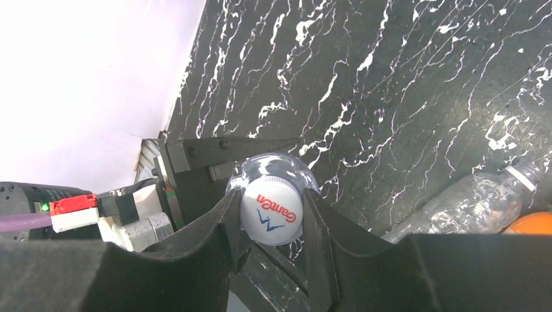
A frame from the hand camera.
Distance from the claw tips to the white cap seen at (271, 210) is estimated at 1.7 cm.
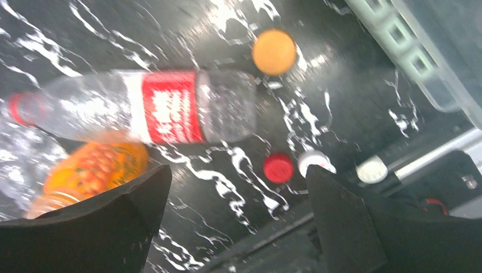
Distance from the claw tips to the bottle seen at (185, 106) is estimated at 7.5 cm.
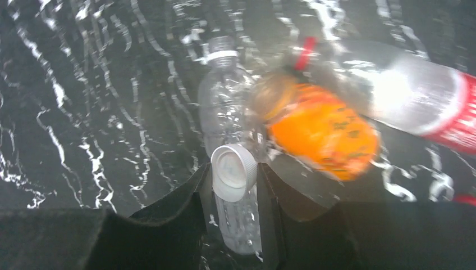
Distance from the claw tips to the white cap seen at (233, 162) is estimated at 0.4 cm.
